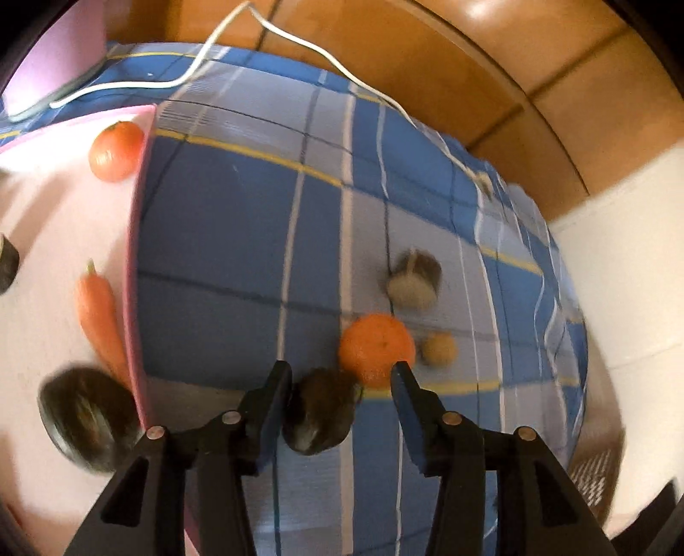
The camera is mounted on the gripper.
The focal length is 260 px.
**Checking: how far is the orange seen at <376, 349> from my camera right now? A rough figure will do.**
Roughly 13 cm

**does the dark fruit seen at <321, 411> exceed 20 cm in distance from the camera**
Nope

**how far is it the orange seen at <376, 349> to the point at <269, 486>
A rough figure will do.**
Roughly 9 cm

**What depth does the camera see the point at <346, 85> at? A rough figure will do.**
Roughly 24 cm

**Tell me how far into the scene the point at <435, 322> sits, measured from the camera. A rough figure will do.**
Roughly 19 cm

**farther from camera: the point at <201, 381> or the point at <281, 100>?**
The point at <281, 100>

**What's the distance to the point at <521, 247> from the camera position? A rough figure will do.**
Roughly 28 cm

